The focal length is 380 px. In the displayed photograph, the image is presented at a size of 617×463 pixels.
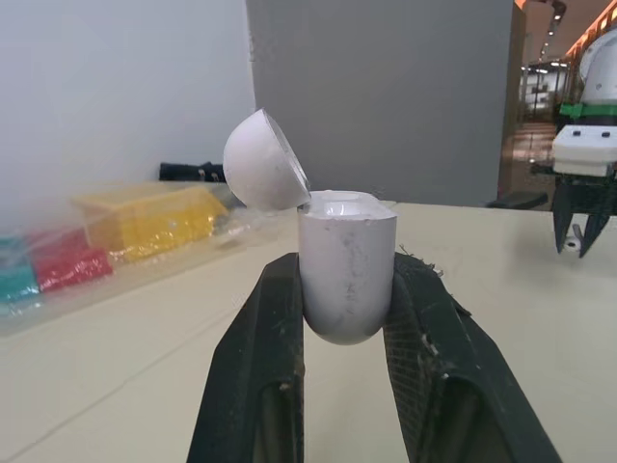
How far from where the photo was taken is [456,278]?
1.258 ft

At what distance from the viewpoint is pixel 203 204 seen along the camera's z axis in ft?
1.75

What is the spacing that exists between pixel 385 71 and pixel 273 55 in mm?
267

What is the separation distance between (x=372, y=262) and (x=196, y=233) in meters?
0.47

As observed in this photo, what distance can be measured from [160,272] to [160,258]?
0.077 feet

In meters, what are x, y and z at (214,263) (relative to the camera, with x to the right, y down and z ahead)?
(-0.121, 0.041, 0.481)

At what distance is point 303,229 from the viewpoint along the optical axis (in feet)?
0.26

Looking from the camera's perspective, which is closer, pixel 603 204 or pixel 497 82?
pixel 603 204

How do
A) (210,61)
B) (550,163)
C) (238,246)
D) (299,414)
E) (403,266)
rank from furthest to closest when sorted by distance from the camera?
(210,61), (238,246), (550,163), (403,266), (299,414)

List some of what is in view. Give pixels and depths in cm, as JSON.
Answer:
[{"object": "case", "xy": [346, 275], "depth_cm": 7.5}]

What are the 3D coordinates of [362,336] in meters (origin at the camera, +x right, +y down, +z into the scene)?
(0.011, 0.022, 0.080)

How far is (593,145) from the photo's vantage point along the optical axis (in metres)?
0.30

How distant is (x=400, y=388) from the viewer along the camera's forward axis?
7.3 cm

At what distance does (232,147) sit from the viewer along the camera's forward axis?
7.9cm

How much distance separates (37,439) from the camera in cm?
21.4

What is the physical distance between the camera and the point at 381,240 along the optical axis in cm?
7.5

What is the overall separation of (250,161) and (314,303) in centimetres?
3.2

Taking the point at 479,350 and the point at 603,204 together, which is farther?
the point at 603,204
